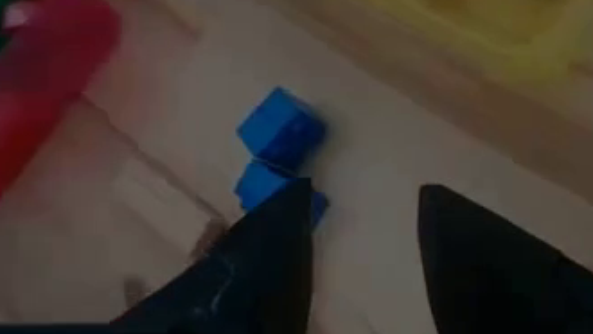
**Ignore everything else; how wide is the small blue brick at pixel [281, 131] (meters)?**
approximately 0.037 meters

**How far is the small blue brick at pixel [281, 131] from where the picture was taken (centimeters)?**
approximately 27.6 centimeters

